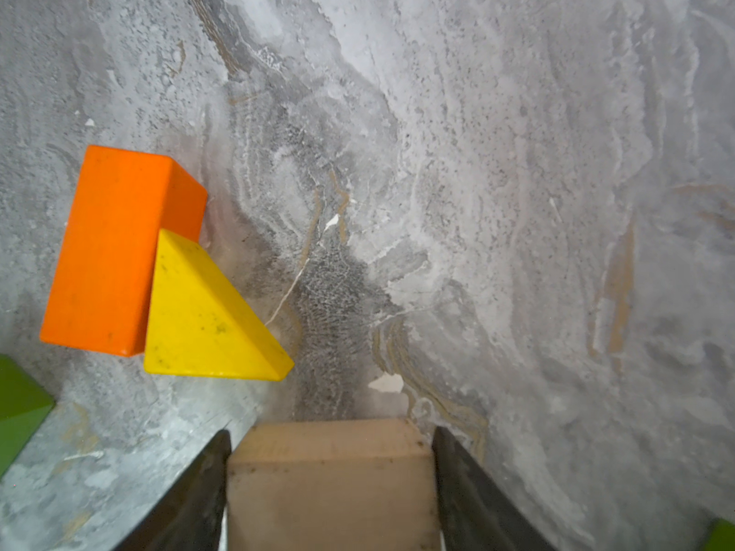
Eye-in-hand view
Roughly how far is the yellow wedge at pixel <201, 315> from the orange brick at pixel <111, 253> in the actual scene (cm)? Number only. 3.3
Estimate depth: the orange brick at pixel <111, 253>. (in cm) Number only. 8.6
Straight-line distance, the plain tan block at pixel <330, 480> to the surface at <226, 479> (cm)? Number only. 2.7
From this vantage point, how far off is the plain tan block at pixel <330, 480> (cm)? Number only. 7.7
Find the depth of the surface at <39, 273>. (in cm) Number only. 11.0
